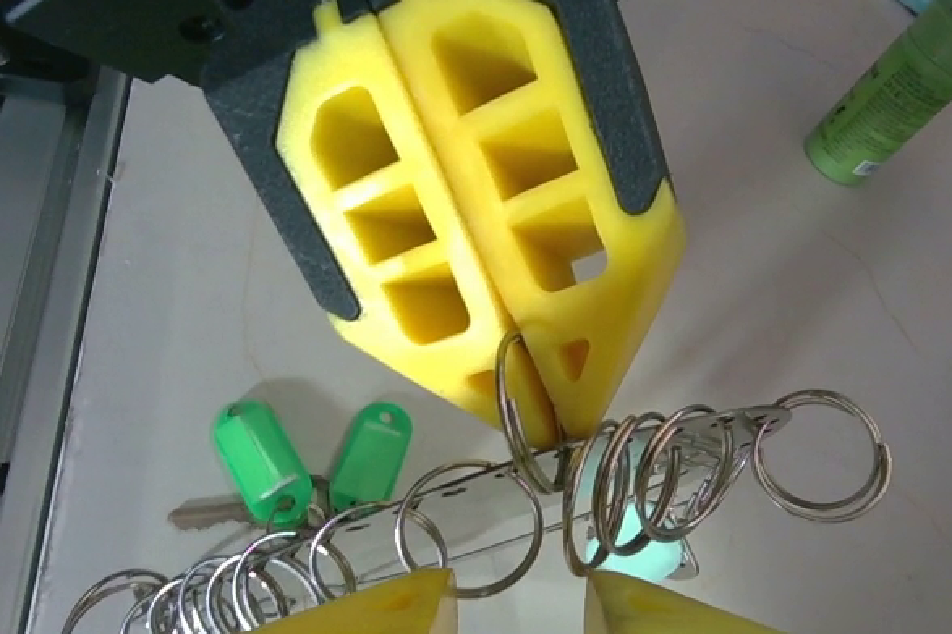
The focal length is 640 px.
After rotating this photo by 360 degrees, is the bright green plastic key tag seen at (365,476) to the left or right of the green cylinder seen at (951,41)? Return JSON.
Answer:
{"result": "left"}
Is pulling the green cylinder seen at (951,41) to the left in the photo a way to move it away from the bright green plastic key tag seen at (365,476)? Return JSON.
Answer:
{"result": "no"}
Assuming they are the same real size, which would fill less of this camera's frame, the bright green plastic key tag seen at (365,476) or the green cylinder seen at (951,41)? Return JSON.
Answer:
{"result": "the green cylinder"}
